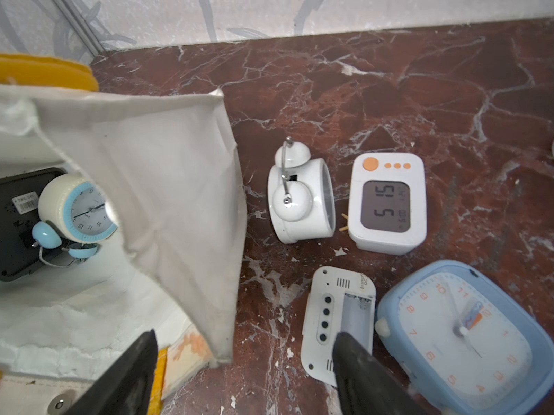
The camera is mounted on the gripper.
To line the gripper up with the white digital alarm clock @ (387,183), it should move 5.8 inches to the right and 0.0 inches up.
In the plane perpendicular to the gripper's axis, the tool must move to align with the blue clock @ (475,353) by 6.7 inches to the right and 3.0 inches down.
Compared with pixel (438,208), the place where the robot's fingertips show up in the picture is lower.
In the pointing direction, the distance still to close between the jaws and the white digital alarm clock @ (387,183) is 6.6 inches.
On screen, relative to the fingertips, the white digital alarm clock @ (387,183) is higher.
